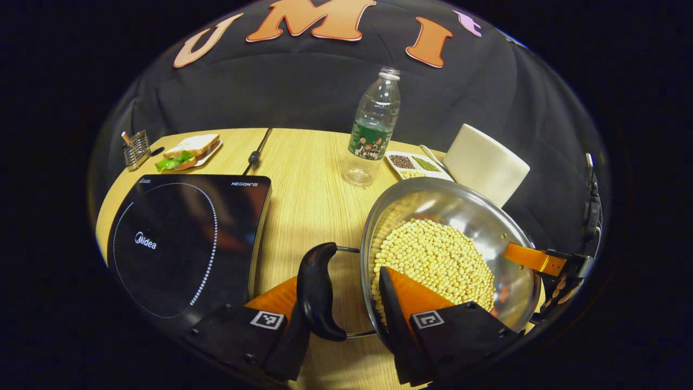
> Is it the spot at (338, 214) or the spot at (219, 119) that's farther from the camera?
The spot at (219, 119).
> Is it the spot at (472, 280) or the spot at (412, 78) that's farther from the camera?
The spot at (412, 78).
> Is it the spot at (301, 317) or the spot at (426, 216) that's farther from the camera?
The spot at (426, 216).
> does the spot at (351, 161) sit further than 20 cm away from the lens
Yes.
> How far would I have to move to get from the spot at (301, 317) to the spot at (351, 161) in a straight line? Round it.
26 cm.
